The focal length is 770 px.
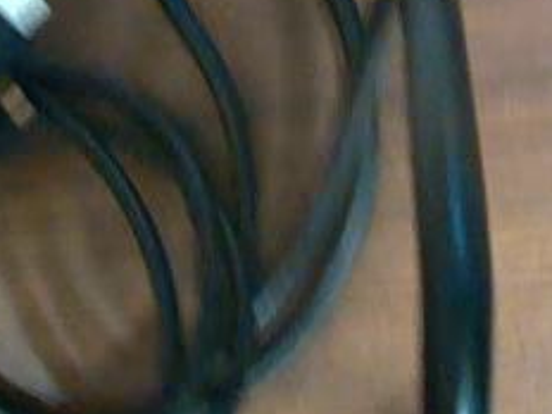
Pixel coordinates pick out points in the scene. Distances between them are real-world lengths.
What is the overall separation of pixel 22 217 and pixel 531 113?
125 mm

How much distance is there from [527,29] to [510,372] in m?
0.07

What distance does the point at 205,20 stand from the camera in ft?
0.60

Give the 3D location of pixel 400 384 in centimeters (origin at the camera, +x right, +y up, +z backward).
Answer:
(2.7, -3.9, -16.7)

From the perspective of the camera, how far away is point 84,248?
19.2 centimetres

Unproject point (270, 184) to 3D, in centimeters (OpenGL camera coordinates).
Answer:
(-0.2, 0.5, -17.7)

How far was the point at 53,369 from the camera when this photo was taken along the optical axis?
0.20m

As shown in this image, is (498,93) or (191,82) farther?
(191,82)

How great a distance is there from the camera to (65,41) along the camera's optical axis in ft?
0.64

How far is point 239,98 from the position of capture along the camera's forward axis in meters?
0.18

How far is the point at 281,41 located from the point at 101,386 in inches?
3.73

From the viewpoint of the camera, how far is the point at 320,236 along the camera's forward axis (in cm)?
16.9

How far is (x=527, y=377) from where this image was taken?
15.9 cm

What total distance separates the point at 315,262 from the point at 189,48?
0.187ft

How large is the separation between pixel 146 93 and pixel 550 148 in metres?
0.09

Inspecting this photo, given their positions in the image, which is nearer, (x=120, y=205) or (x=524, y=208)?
(x=524, y=208)

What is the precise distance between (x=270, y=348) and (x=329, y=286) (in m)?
0.02

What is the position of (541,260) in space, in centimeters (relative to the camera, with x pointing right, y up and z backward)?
(5.3, -1.1, -15.9)

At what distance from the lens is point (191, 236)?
0.601 ft

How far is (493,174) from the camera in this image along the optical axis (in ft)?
0.53

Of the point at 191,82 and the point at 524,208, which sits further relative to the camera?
the point at 191,82
